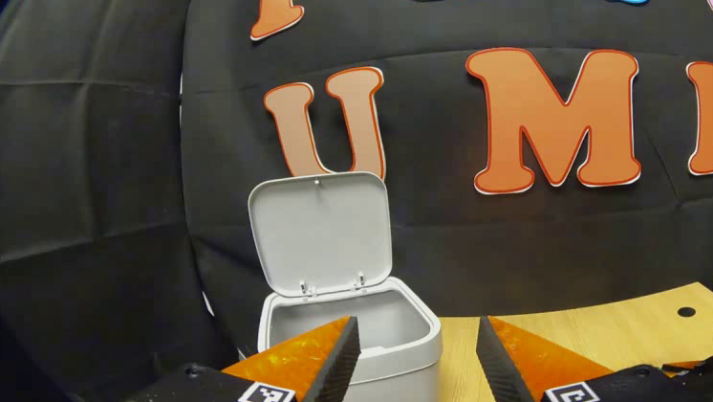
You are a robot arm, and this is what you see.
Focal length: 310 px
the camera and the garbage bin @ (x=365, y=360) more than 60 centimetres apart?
no
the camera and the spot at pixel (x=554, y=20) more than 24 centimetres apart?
yes
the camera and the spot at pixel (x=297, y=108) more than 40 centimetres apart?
yes
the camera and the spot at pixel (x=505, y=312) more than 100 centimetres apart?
no
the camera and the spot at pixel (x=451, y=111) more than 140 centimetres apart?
no
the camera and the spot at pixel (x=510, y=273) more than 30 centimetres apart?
yes
